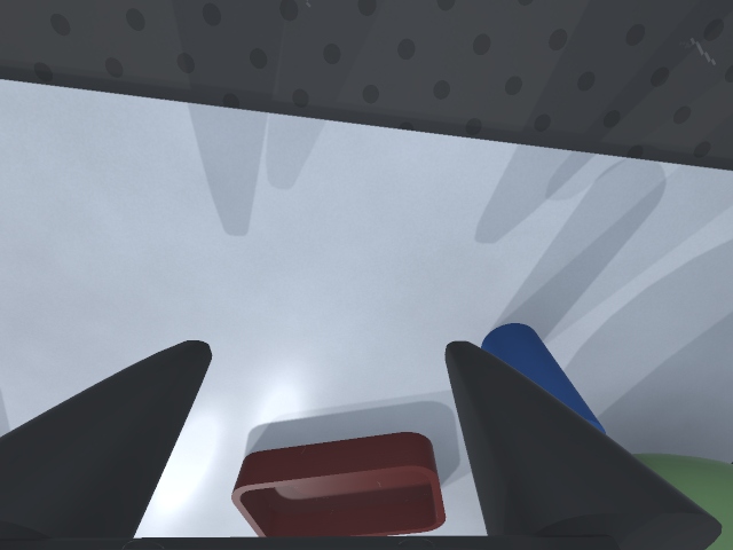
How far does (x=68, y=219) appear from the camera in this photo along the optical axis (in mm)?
104

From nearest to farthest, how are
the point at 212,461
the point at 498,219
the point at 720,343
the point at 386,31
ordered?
the point at 386,31, the point at 498,219, the point at 720,343, the point at 212,461

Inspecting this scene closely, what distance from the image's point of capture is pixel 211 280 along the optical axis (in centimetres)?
11.4

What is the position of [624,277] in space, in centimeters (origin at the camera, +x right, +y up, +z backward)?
(8.9, -0.1, -11.3)

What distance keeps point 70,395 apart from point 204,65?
149mm

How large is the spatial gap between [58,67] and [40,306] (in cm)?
8.4

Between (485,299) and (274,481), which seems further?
(274,481)

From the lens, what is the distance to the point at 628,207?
0.101 meters

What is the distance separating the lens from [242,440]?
0.516 feet

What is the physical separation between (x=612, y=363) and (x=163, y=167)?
0.177m

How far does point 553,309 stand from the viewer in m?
0.120

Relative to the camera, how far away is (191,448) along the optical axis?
160 mm

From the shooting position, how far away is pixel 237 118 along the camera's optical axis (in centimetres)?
9.0

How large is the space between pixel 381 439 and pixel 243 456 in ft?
0.232

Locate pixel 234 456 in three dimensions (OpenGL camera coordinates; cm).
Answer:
(-6.6, -9.1, -16.3)

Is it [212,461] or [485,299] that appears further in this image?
[212,461]

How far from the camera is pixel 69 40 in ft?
0.272
